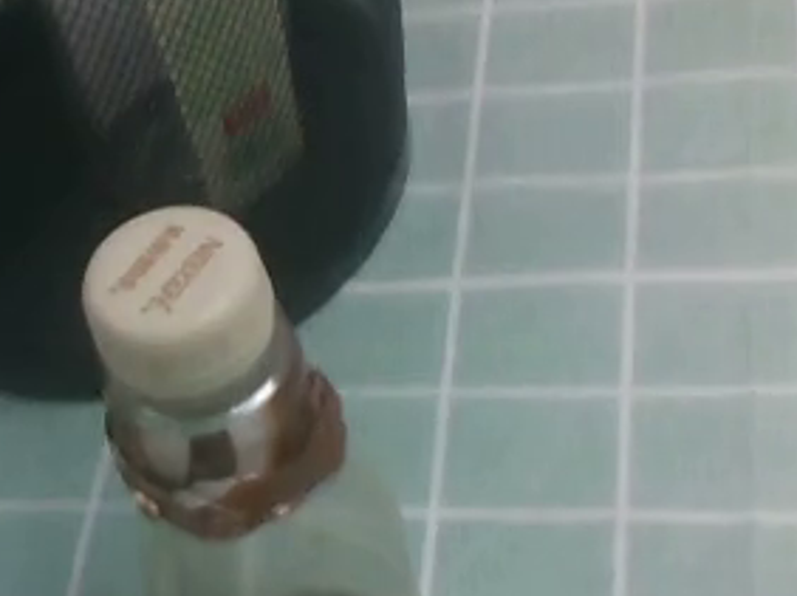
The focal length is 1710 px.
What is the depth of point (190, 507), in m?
0.326
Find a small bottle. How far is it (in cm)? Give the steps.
Pixel: (252, 549)
Opposite edges: (144, 522), (360, 465)
Apparent size = √((360 − 144)² + (522 − 465)²) = 223 px
Real size ≈ 4.5 cm
Depth = focal length × real size / apparent size = 1710 × 4.5 / 223 = 34.5 cm
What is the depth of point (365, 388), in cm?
48.8
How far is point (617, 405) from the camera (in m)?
0.461
